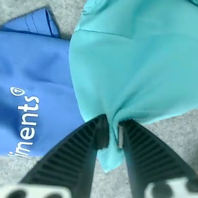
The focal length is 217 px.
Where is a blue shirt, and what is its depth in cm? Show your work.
Position in the image: (14, 82)
Edges: (26, 13), (26, 156)
Apparent size = 156 - 13 = 143 px
Actual size ~ 13.9 cm
Distance = focal length * actual size / apparent size = 217 * 13.9 / 143 = 21.1 cm
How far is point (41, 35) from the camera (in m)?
0.19
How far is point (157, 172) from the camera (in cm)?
8.6
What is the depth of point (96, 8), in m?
0.16
